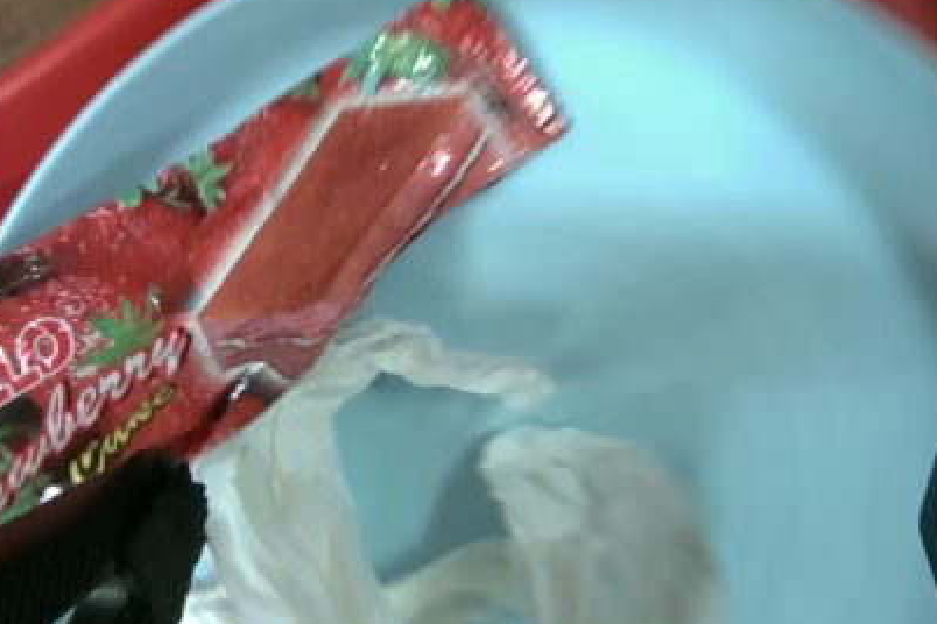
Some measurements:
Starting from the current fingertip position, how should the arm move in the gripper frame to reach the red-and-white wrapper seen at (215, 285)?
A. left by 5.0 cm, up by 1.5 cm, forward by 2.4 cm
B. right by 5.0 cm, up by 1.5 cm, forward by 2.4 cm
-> A
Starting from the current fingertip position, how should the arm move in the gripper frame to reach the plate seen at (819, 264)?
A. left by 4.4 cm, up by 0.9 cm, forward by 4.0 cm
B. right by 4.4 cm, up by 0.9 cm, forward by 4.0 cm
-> B
